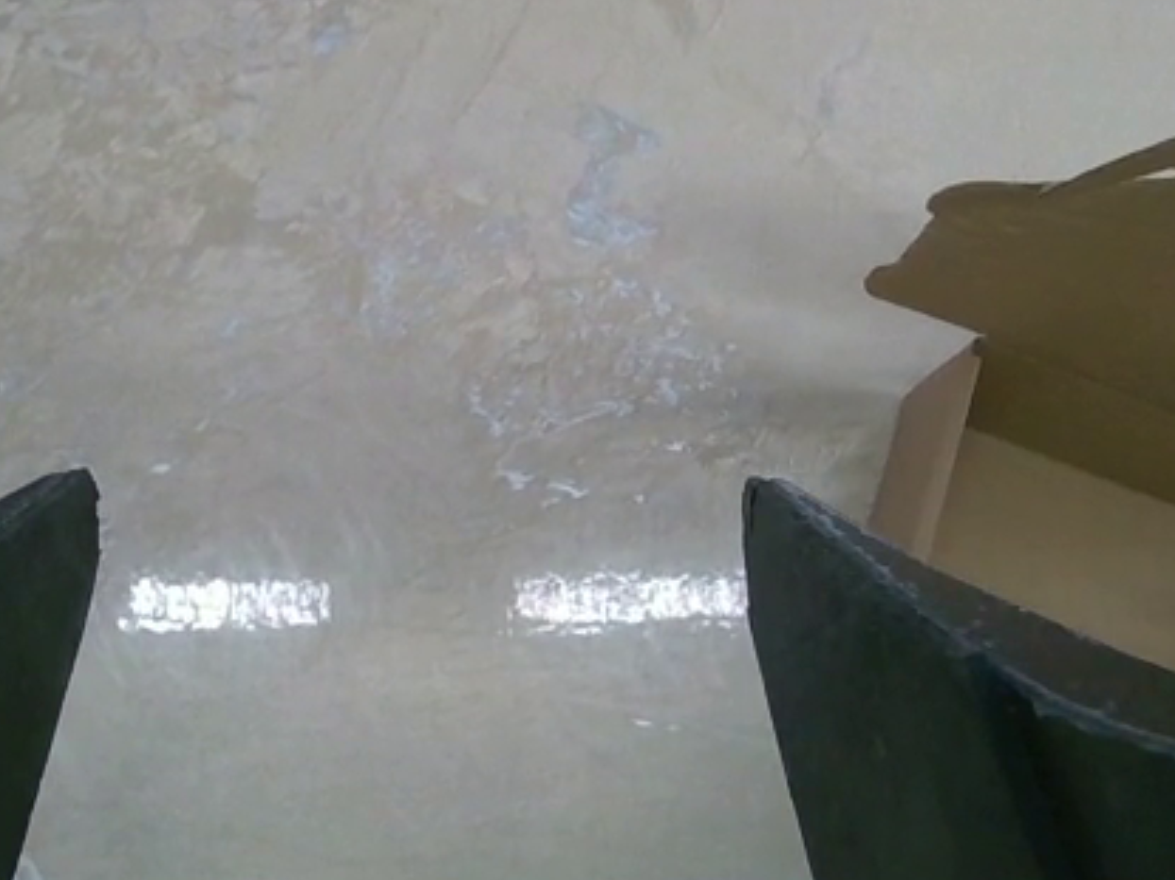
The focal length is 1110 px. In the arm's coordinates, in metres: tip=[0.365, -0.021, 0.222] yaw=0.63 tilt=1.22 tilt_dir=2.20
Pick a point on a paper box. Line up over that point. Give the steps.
Paper box: pixel (1133, 437)
Spot straight below the gripper: (432, 650)
Error right in the image ≈ 0.216 m
Error up in the image ≈ 0.060 m
Image right, in the arm's axes = (cos(yaw), sin(yaw)) = (cos(0.63), sin(0.63)) = (0.808, 0.589)
Image up, in the arm's axes = (-sin(yaw), cos(yaw)) = (-0.589, 0.808)
Move = error right * image right + error up * image up = 0.216 * (0.808, 0.589) + 0.060 * (-0.589, 0.808) = (0.139, 0.176) m
New position = tip + move = (0.365, -0.021) + (0.139, 0.176) = (0.504, 0.155) m
Length of the move = sqrt(0.139^2 + 0.176^2) = 0.224 m
Lined up before moving (within 0.02 m)? 0.224 >= 0.02, so no
